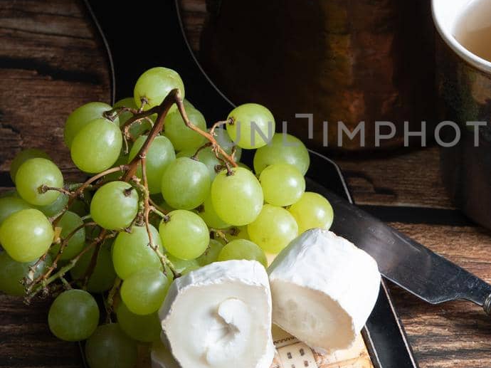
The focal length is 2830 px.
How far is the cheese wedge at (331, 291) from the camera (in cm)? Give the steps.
Edges: (272, 262), (367, 320)
Real span: about 4.2 cm
Span in the image = sqrt((367 - 272)^2 + (320 - 262)^2) = 111 px
Distance from the camera = focal length * real span / span in the image = 2830 * 4.2 / 111 = 107.1 cm
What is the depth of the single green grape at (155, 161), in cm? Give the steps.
Edges: (134, 142), (160, 191)
Real span: about 2.2 cm
Span in the image = sqrt((160 - 134)^2 + (191 - 142)^2) = 55 px
Distance from the camera = focal length * real span / span in the image = 2830 * 2.2 / 55 = 113.2 cm
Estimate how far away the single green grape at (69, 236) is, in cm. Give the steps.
Edges: (69, 211), (72, 259)
Real span: about 1.9 cm
Span in the image = sqrt((72 - 69)^2 + (259 - 211)^2) = 48 px
Distance from the camera = focal length * real span / span in the image = 2830 * 1.9 / 48 = 112.0 cm
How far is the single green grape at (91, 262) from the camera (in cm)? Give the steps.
Edges: (105, 239), (105, 293)
Real span: about 2.1 cm
Span in the image = 293 - 239 = 54 px
Distance from the camera = focal length * real span / span in the image = 2830 * 2.1 / 54 = 110.1 cm
